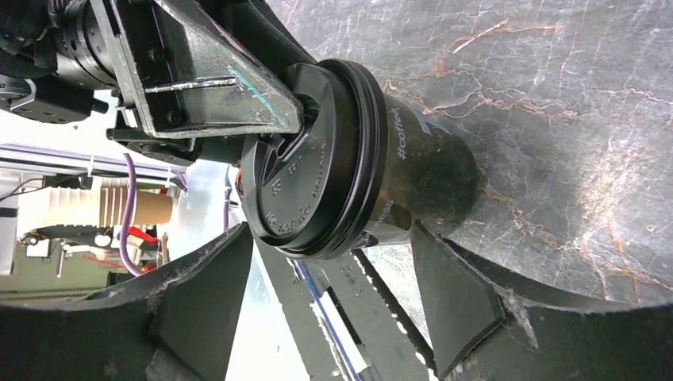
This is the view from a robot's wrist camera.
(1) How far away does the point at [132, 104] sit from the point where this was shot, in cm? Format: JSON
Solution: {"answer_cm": 17.2}
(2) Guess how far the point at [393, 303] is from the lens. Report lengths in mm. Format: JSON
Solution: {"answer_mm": 228}
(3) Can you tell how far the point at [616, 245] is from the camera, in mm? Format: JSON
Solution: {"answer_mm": 134}
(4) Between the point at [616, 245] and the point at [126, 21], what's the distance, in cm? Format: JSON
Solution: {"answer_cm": 22.6}
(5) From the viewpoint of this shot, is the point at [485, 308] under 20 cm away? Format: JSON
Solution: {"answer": true}
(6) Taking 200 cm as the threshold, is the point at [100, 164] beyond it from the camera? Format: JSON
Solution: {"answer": false}
